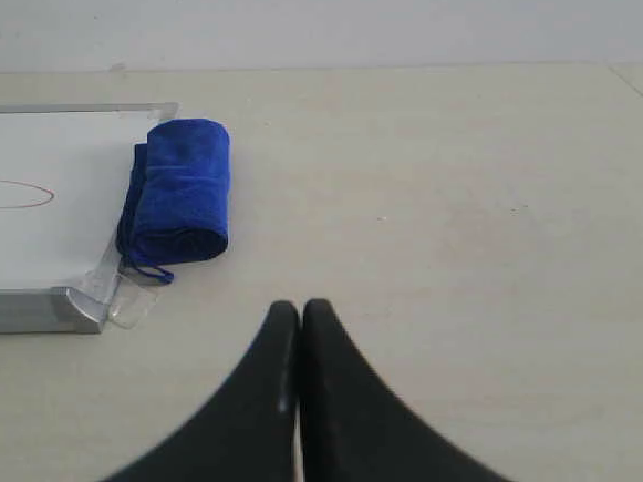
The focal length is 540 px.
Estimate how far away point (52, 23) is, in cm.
63.9
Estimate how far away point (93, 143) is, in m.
0.524
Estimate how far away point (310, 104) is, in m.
0.592
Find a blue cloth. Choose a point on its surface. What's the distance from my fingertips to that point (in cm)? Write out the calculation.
Where the fingertips would meet: pixel (302, 338), depth ≈ 12.0 cm
Blue cloth: pixel (180, 187), depth ≈ 40.2 cm
Ahead = object depth − fingertip depth = 40.2 − 12.0 = 28.2 cm
Right of the fingertips ≈ -9.1 cm
Down from the fingertips ≈ -3.6 cm
Straight-line distance = √(ahead² + right² + down²) = √(28.2² + (-9.1)² + (-3.6)²) = 29.8 cm
